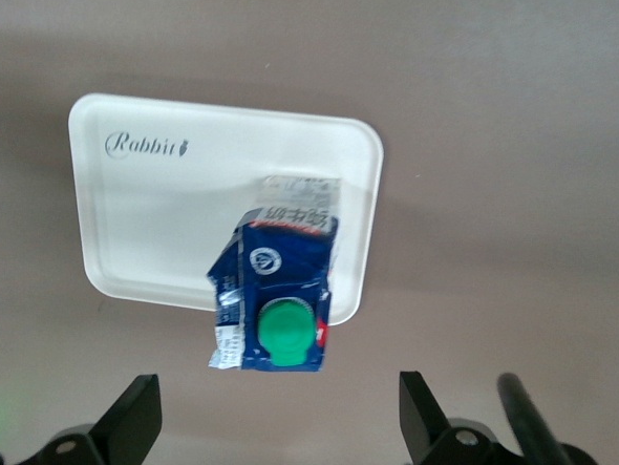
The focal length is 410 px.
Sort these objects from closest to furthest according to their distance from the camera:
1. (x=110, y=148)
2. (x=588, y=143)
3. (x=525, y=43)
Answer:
(x=525, y=43)
(x=588, y=143)
(x=110, y=148)

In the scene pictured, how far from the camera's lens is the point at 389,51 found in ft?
1.169

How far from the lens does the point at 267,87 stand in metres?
0.376

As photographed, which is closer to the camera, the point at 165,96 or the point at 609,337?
the point at 165,96

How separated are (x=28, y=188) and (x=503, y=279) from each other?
51.5 centimetres

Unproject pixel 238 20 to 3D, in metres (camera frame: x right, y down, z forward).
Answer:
(-0.063, -0.189, 0.359)

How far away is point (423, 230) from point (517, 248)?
0.316ft

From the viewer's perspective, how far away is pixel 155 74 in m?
0.380

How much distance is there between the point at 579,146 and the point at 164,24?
0.395m

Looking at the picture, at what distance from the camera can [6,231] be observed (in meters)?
0.456

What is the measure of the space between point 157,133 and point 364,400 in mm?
383

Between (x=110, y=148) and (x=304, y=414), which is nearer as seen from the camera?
(x=110, y=148)

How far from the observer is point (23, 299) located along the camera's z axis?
48.8 cm

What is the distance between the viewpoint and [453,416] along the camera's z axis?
0.489m

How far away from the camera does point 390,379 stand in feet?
1.569

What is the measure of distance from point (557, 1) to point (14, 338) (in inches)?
27.17

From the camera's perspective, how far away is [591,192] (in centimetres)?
38.3

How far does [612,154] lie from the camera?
369 millimetres

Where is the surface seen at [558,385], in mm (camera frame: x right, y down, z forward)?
(284, 175, 460)

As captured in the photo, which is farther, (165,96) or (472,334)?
(472,334)

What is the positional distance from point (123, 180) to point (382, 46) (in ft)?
0.936

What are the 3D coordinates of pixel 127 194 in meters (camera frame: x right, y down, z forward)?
(-0.190, -0.040, 0.422)

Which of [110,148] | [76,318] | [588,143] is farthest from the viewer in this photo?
[76,318]
